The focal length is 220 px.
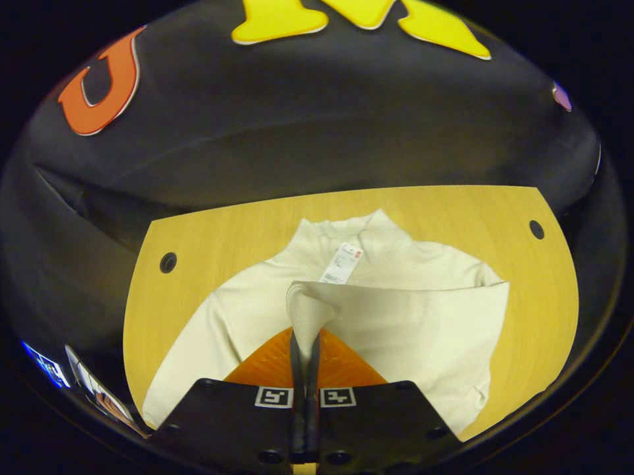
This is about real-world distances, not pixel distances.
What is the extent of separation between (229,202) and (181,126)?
9.52 inches

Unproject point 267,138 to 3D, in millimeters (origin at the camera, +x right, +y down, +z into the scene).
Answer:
(-83, -196, 325)

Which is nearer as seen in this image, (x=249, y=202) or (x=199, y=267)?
(x=199, y=267)

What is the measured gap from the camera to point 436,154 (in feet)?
1.160

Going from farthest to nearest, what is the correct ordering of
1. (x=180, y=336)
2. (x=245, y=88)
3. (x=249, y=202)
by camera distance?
(x=249, y=202) > (x=180, y=336) > (x=245, y=88)

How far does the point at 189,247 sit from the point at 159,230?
0.543 feet

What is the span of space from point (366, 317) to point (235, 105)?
411 mm

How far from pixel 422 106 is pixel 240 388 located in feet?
1.421

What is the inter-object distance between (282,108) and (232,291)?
0.361m

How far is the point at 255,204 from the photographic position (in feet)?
1.525

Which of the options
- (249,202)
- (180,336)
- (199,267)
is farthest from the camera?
(249,202)

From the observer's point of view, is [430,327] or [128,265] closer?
[430,327]

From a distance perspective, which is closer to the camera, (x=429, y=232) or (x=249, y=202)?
(x=429, y=232)

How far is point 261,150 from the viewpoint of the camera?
13.57 inches

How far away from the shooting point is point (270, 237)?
0.405 m

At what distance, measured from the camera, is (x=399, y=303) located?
0.274m

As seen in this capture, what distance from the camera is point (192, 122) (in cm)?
26.4

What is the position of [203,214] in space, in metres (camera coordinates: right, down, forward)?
(-0.283, -0.067, 0.473)

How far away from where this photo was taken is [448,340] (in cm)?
23.3

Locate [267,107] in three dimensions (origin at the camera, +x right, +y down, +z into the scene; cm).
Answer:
(-7.5, -23.4, 26.8)

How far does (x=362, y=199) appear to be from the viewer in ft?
1.406

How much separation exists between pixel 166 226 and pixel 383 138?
1.909 feet

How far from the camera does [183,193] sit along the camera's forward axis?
420 millimetres
